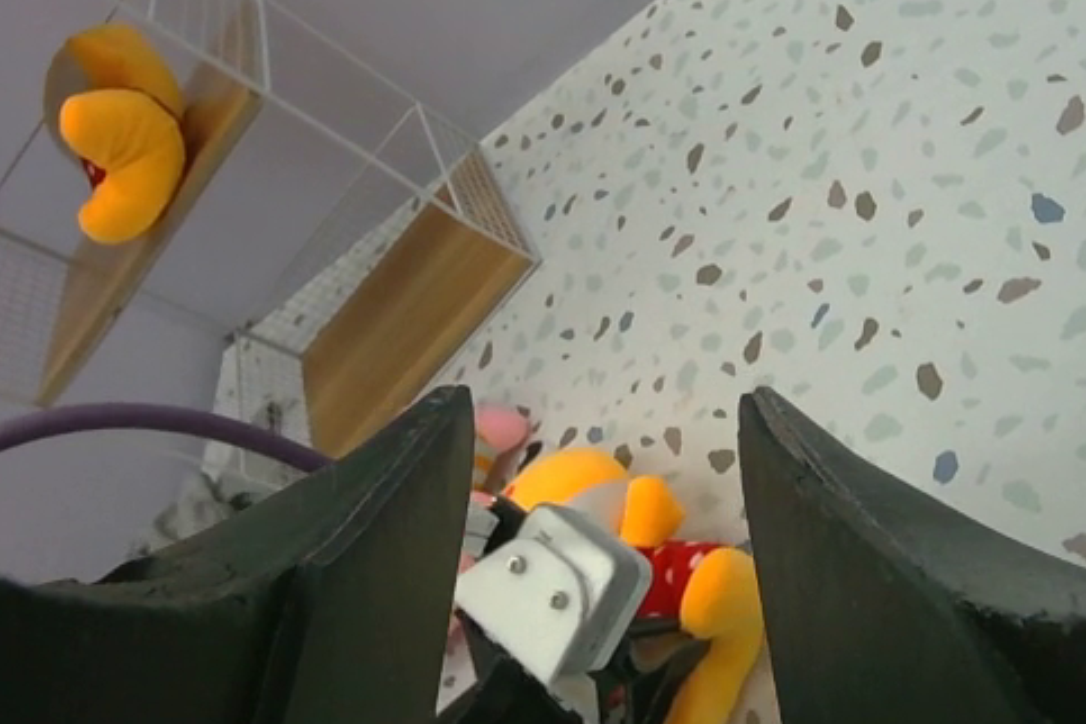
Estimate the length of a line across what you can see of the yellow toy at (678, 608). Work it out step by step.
Physical span ≈ 16.0 cm
Endpoints: (579, 450), (736, 699)
Apparent span = sqrt((736 - 579)^2 + (699 - 450)^2) = 294 px
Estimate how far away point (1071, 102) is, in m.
0.45
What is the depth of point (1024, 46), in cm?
48.3
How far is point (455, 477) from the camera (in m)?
0.13
